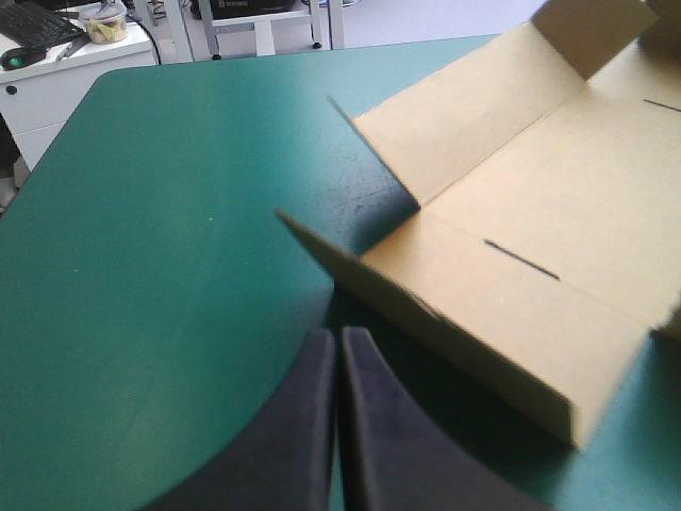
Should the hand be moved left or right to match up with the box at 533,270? Right, judging by the image.
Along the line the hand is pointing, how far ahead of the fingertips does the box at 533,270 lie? About 230 mm, forward only.
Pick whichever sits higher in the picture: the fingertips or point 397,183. Point 397,183 is higher in the picture.
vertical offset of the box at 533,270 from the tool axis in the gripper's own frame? The gripper should go 85 mm down.
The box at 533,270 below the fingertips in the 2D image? No.
